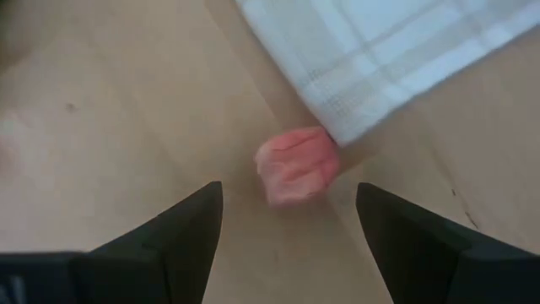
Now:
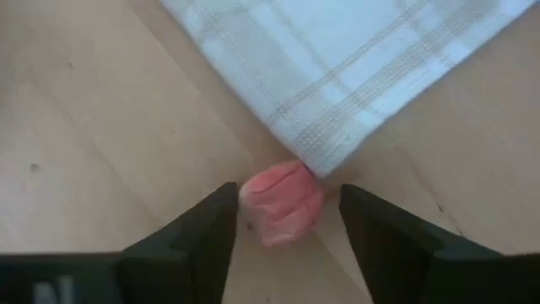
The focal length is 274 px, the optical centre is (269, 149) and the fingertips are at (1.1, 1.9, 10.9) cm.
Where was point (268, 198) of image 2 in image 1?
[286, 158]
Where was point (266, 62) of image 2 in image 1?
[304, 28]
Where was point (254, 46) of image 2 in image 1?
[295, 10]
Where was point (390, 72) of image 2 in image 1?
[425, 49]
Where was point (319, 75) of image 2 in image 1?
[354, 46]
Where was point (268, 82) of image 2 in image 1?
[304, 46]
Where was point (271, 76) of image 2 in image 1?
[307, 41]
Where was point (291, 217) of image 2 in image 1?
[304, 178]
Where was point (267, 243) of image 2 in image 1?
[282, 199]
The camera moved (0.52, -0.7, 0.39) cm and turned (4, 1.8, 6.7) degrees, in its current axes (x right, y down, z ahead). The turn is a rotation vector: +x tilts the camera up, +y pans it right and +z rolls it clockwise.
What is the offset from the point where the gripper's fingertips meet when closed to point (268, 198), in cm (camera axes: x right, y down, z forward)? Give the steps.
Match in image 1: (286, 158)
Lens distortion: small
With the camera's turn undone = (286, 158) rotated by (-4, -1.8, -6.7) degrees = (280, 176)
Shift in y = 176 − 198 = -22 px
Pixels from centre = 176 − 149 = 27 px
Depth = (focal length × move down − pixels from centre × move ahead) ÷ shift = (274 × (-0.7) − 27 × 0.39) ÷ (-22) = (-191.8 − 10.53) ÷ (-22) = -202.33 ÷ (-22) = 9.2 cm
Right of the camera = (x − centre x) × depth ÷ focal length = (268 − 269) × 9.2 ÷ 274 = 0.0 cm
Down from the camera = (y − centre y) × depth ÷ focal length = (198 − 149) × 9.2 ÷ 274 = 1.6 cm
Offset = (right, down, depth) − fingertips = (0.0, 1.6, 9.2) − (1.1, 1.9, 10.9) = (-1.1, -0.3, -1.7) cm
Between the fingers? yes
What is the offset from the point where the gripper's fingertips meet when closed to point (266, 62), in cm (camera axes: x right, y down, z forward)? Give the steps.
Match in image 1: (304, 28)
Lens distortion: small
With the camera's turn undone = (304, 28) rotated by (-4, -1.8, -6.7) degrees = (282, 48)
Shift in x = 282 − 266 = 16 px
Pixels from centre = 282 − 269 = 13 px
Depth = (focal length × move right − pixels from centre × move ahead) ÷ shift = (274 × 0.52 − 13 × 0.39) ÷ 16 = (142.48 − 5.07) ÷ 16 = 137.41 ÷ 16 = 8.6 cm
Right of the camera = (x − centre x) × depth ÷ focal length = (266 − 269) × 8.6 ÷ 274 = -0.1 cm
Down from the camera = (y − centre y) × depth ÷ focal length = (62 − 149) × 8.6 ÷ 274 = -2.7 cm
Offset = (right, down, depth) − fingertips = (-0.1, -2.7, 8.6) − (1.1, 1.9, 10.9) = (-1.2, -4.6, -2.3) cm
Between the fingers? no
